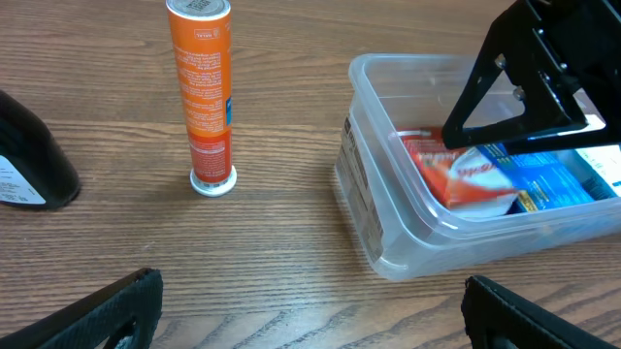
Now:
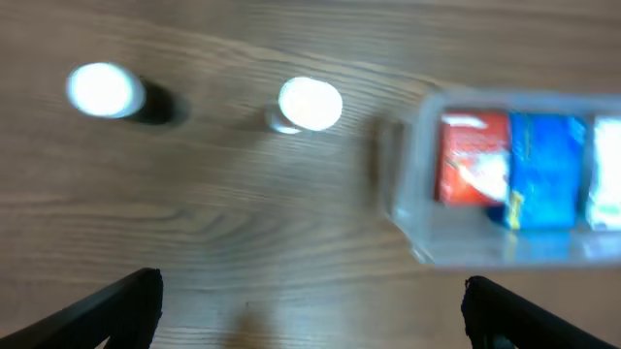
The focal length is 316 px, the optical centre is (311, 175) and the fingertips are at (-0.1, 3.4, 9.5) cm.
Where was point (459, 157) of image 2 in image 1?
[431, 158]
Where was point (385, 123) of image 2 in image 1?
[335, 171]
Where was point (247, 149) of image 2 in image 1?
[168, 223]
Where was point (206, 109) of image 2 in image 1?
[109, 184]
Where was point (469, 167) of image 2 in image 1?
[449, 165]
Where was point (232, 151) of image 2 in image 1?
[147, 228]
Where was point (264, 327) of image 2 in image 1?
out of view
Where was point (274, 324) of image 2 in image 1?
out of view
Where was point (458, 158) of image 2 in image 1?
[431, 159]
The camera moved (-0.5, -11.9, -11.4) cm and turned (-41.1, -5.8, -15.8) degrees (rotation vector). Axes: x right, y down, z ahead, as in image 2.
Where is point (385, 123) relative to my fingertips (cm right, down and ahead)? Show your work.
Same point in image 1: (335, 171)
Lens distortion: small
With the camera's turn undone = (335, 171) rotated by (41.1, 5.8, 15.8) degrees = (422, -90)
Shift in y = -90 - 123 = -213 px
Pixels from centre = -90 - 175 = -265 px
Depth = (focal length * move down - pixels from centre * move ahead) / shift = (316 * (-11.9) - (-265) * (-11.4)) / (-213) = (-3760.4 - 3021) / (-213) = -6781.4 / (-213) = 31.8 cm
Right of the camera = (x - centre x) * depth / focal length = (385 - 311) * 31.8 / 316 = 7.4 cm
Down from the camera = (y - centre y) * depth / focal length = (123 - 175) * 31.8 / 316 = -5.2 cm
From the fingertips = (right, down, depth) - fingertips = (7.4, -5.2, 31.8) - (-0.1, 3.4, 9.5) = (7.5, -8.6, 22.3) cm
Between the fingers? no
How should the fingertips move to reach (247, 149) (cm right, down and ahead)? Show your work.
Same point in image 1: (168, 223)
Lens distortion: small
With the camera's turn undone = (168, 223) rotated by (41.1, 5.8, 15.8) degrees = (206, -68)
Shift in y = -68 - 149 = -217 px
Pixels from centre = -68 - 175 = -243 px
Depth = (focal length * move down - pixels from centre * move ahead) / shift = (316 * (-11.9) - (-243) * (-11.4)) / (-217) = (-3760.4 - 2770.2) / (-217) = -6530.6 / (-217) = 30.1 cm
Right of the camera = (x - centre x) * depth / focal length = (247 - 311) * 30.1 / 316 = -6.1 cm
Down from the camera = (y - centre y) * depth / focal length = (149 - 175) * 30.1 / 316 = -2.5 cm
From the fingertips = (right, down, depth) - fingertips = (-6.1, -2.5, 30.1) - (-0.1, 3.4, 9.5) = (-6.0, -5.9, 20.6) cm
Between the fingers? no
